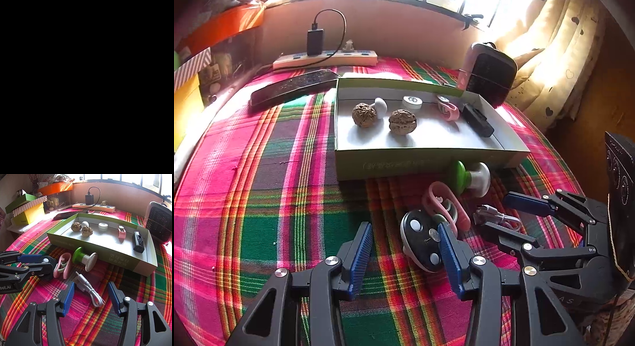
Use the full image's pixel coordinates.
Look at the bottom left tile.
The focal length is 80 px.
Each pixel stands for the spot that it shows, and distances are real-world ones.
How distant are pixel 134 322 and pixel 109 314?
61 mm

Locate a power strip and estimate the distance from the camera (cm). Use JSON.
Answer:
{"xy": [94, 207], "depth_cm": 38.2}

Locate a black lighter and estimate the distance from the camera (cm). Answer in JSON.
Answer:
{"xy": [138, 243], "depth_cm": 15.7}

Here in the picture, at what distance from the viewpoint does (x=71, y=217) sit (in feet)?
0.758

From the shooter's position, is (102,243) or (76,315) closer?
(76,315)

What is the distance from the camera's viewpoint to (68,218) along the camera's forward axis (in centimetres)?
22.3

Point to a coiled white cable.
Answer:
(90, 289)

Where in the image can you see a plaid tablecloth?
(170,280)

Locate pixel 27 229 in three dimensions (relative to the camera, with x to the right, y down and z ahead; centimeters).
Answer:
(-29.4, -15.2, 31.0)

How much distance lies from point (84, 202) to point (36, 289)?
66.3 cm

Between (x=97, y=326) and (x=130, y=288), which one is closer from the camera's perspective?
(x=97, y=326)

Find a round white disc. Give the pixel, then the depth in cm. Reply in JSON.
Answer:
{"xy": [102, 225], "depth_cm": 20.9}

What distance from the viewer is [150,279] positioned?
119 mm

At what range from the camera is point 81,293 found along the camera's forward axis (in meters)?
0.118

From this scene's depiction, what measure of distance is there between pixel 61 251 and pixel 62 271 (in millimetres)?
64

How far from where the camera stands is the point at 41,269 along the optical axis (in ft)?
0.360

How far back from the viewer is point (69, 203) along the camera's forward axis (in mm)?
556

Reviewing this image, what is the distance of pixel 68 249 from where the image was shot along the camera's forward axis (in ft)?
0.593

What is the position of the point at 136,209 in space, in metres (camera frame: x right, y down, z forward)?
(0.324, -0.338, 0.383)

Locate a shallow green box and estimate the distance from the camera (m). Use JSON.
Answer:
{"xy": [117, 254], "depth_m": 0.123}

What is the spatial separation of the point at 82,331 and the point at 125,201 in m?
0.635

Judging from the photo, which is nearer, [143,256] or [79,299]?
[79,299]

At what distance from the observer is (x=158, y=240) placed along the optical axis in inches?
7.36
